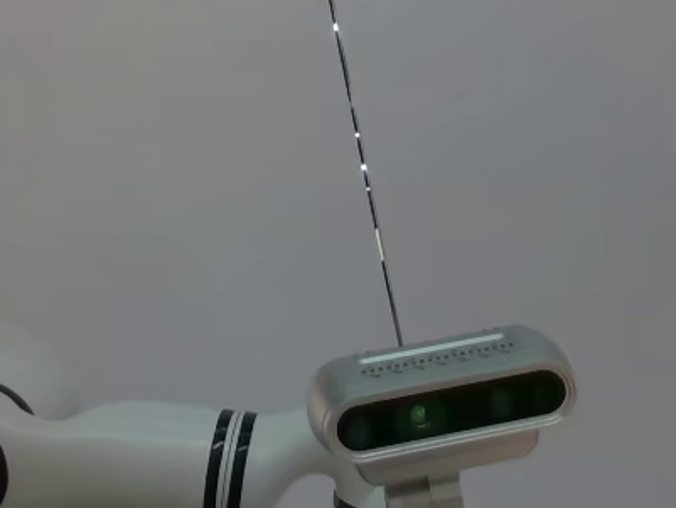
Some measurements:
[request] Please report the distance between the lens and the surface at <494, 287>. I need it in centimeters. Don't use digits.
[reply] ninety centimetres
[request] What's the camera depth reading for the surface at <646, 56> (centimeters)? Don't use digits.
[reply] ninety-three centimetres
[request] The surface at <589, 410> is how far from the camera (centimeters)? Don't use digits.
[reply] eighty-nine centimetres
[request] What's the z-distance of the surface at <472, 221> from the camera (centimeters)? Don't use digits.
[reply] ninety-one centimetres
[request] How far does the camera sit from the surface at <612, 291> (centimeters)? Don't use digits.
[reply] ninety centimetres
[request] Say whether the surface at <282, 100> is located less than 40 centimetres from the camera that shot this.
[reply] no
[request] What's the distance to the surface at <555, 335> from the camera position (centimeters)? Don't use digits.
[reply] ninety centimetres
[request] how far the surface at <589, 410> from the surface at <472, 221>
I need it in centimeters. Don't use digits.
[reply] twenty centimetres
